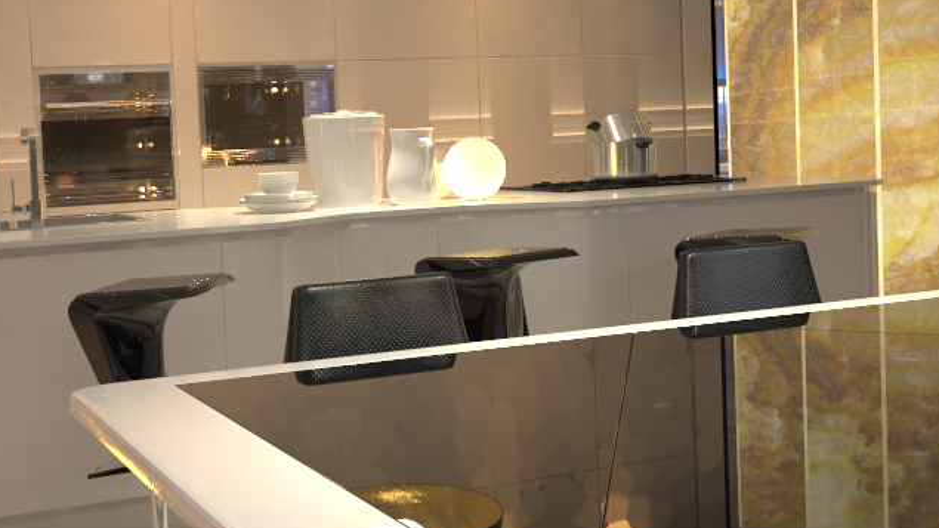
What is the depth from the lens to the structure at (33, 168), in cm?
404.7
